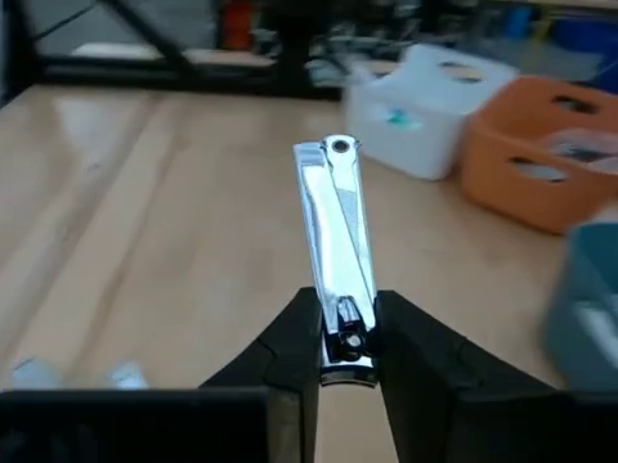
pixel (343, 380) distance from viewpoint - 9.4 cm.
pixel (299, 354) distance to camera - 6.9 cm.
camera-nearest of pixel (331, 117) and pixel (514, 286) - Pixel (514, 286).
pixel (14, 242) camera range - 32.7 cm.
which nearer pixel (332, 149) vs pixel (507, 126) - Pixel (332, 149).
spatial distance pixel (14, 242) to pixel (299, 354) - 34.9 cm.
